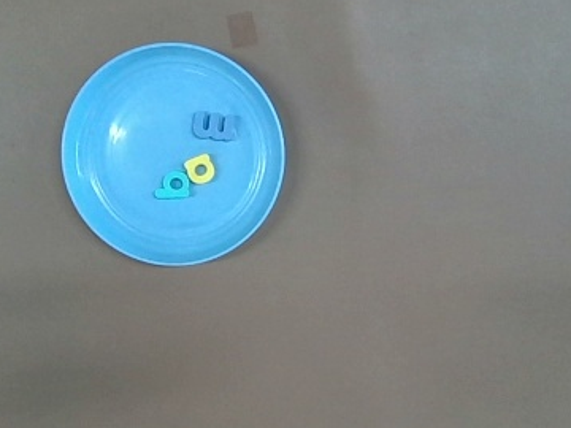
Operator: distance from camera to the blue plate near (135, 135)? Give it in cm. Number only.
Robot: 56.1
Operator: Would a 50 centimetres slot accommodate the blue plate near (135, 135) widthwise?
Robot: Yes
